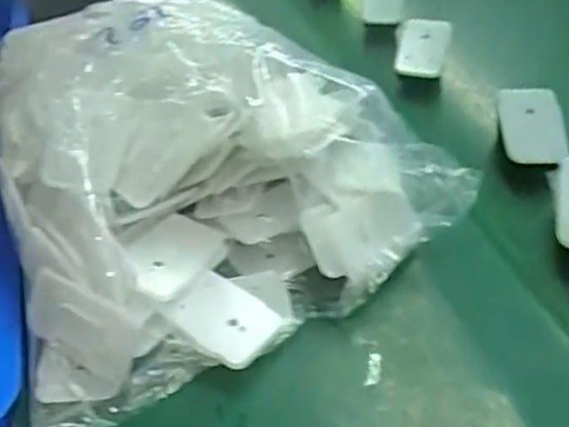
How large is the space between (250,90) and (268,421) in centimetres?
18.1

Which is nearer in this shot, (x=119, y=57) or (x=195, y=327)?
(x=195, y=327)

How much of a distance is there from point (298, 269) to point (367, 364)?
0.240ft

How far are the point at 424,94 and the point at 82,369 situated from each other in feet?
1.187

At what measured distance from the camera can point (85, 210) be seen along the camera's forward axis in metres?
0.332

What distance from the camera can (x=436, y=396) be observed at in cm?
31.5

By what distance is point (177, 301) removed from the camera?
0.344 metres

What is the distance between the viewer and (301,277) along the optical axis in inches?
14.68

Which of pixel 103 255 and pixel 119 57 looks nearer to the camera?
pixel 103 255

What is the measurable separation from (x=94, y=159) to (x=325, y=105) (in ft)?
0.445

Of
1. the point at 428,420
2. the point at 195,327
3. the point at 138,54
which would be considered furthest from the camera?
the point at 138,54

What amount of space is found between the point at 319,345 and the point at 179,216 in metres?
0.121

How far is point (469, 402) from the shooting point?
312mm

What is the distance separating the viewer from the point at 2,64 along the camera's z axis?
442 millimetres

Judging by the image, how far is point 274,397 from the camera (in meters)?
0.323

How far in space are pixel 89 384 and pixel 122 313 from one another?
0.135ft

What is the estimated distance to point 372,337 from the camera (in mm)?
345

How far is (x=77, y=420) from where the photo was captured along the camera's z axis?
12.47 inches

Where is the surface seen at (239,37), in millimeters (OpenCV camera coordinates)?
(-27, -106, 378)

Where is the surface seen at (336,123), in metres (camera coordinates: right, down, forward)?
(0.031, -0.053, 0.371)

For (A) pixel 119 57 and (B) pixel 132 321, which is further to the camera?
(A) pixel 119 57

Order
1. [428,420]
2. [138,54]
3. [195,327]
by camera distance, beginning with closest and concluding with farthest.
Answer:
1. [428,420]
2. [195,327]
3. [138,54]

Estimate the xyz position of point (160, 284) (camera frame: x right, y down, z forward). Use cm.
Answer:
(-6.9, 4.0, 34.5)
